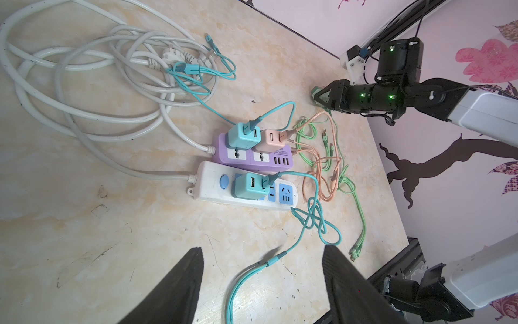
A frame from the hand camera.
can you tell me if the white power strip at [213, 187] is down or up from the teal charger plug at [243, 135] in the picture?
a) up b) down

b

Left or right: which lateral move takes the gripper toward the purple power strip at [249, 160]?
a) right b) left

b

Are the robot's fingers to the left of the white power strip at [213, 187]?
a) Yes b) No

b

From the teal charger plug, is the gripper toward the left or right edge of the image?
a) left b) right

b

